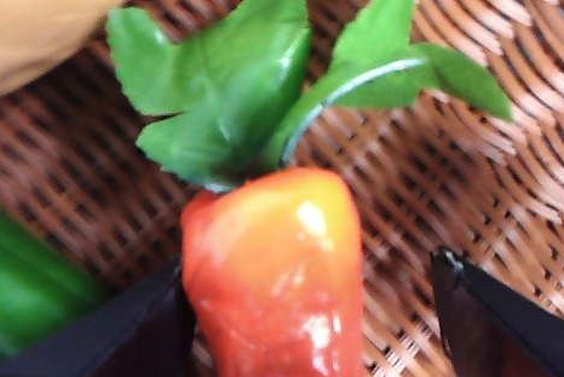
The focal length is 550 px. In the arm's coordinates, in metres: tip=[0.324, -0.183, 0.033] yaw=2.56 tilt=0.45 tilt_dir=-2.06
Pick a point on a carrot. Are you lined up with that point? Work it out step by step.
Carrot: pixel (277, 312)
Spot straight below the gripper: (319, 261)
Gap right in the image ≈ -0.005 m
Gap up in the image ≈ -0.002 m
Image right, in the arm's axes = (cos(yaw), sin(yaw)) = (cos(2.56), sin(2.56)) = (-0.836, 0.549)
Image up, in the arm's axes = (-sin(yaw), cos(yaw)) = (-0.549, -0.836)
Move = gap right · image right + gap up · image up = -0.005 · (-0.836, 0.549) + (-0.002) · (-0.549, -0.836) = (0.005, -0.001) m
Goal = tip + move = (0.324, -0.183) + (0.005, -0.001) = (0.329, -0.184) m
Distance to move = √(0.005² + (-0.001)²) = 0.005 m
Lined up (within 0.02 m)? 0.005 < 0.02, so yes
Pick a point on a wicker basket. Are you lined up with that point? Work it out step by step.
Wicker basket: pixel (550, 84)
Spot straight below the gripper: (319, 261)
Gap right in the image ≈ 0.053 m
Gap up in the image ≈ 0.042 m
Image right, in the arm's axes = (cos(yaw), sin(yaw)) = (cos(2.56), sin(2.56)) = (-0.836, 0.549)
Image up, in the arm's axes = (-sin(yaw), cos(yaw)) = (-0.549, -0.836)
Move = gap right · image right + gap up · image up = 0.053 · (-0.836, 0.549) + 0.042 · (-0.549, -0.836) = (-0.067, -0.006) m
Goal = tip + move = (0.324, -0.183) + (-0.067, -0.006) = (0.257, -0.189) m
Distance to move = √((-0.067)² + (-0.006)²) = 0.067 m
Lined up (within 0.02 m)? 0.067 ≥ 0.02, so no
